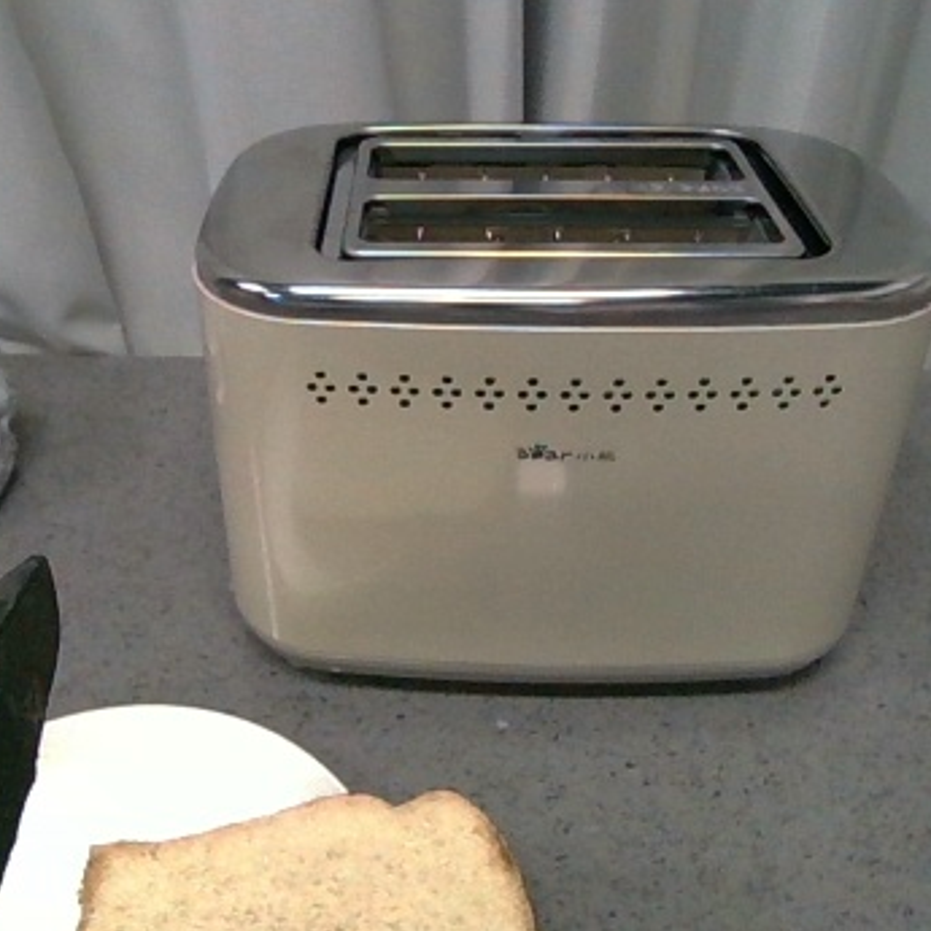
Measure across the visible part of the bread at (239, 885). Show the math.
Actual span ≈ 13.4 cm
Endpoints: (85, 885), (522, 885)
Span in the image = 522 - 85 = 437 px
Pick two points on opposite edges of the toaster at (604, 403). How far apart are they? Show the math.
Actual span ≈ 22.7 cm
Endpoints: (211, 403), (910, 403)
Span in the image = 910 - 211 = 699 px
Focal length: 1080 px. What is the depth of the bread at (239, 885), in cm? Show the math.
Distance = focal length × actual span / span in the image = 1080 × 13.4 / 437 = 33.1 cm
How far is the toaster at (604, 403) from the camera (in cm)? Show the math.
Distance = focal length × actual span / span in the image = 1080 × 22.7 / 699 = 35.1 cm
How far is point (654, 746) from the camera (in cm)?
39.4
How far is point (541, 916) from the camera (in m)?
0.34
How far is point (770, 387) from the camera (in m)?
0.33
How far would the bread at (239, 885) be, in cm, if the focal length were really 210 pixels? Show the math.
Distance = focal length × actual span / span in the image = 210 × 13.4 / 437 = 6.4 cm
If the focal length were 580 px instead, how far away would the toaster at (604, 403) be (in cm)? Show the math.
Distance = focal length × actual span / span in the image = 580 × 22.7 / 699 = 18.8 cm
